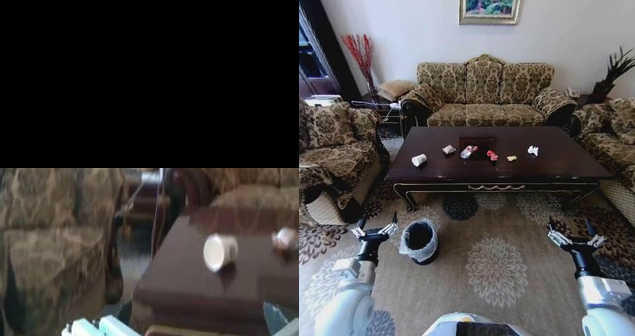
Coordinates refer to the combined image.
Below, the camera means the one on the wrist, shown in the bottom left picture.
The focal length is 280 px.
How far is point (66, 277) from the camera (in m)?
1.057
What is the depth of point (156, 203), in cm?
201.3
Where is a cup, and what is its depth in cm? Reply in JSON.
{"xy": [221, 253], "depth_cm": 81.3}
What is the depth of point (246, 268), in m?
0.844
